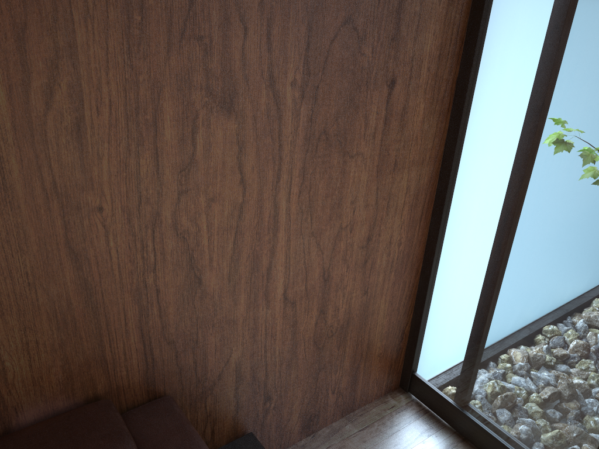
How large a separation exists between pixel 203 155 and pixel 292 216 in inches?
13.1

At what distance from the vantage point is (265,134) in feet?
4.12

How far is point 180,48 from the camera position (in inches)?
41.4

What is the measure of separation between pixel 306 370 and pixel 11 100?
1.19 m

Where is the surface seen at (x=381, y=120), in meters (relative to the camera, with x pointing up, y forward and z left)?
(0.30, 1.48, -0.21)

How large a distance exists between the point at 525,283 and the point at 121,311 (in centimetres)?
116

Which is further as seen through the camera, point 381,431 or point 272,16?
point 381,431

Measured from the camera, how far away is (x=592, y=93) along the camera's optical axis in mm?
1318

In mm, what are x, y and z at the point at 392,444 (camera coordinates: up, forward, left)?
(-783, 1873, -306)

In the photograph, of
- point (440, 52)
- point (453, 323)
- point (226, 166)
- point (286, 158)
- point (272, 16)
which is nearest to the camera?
point (272, 16)

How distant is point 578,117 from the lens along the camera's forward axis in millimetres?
1360

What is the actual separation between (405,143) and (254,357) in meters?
0.79

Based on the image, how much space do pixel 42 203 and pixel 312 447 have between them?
50.6 inches

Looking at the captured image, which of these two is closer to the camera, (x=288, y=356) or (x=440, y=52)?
(x=440, y=52)

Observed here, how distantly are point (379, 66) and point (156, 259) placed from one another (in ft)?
2.52

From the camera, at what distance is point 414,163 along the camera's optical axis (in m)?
1.64

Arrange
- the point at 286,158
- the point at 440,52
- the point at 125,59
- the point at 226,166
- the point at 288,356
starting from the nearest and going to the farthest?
the point at 125,59, the point at 226,166, the point at 286,158, the point at 440,52, the point at 288,356

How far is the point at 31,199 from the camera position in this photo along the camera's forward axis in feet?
3.25

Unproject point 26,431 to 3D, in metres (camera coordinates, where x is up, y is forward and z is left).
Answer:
(-0.44, 1.13, 0.61)

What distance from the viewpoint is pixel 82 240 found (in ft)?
3.55

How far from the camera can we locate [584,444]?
1539 millimetres

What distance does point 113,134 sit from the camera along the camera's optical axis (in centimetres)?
104

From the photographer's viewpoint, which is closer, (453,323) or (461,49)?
(461,49)
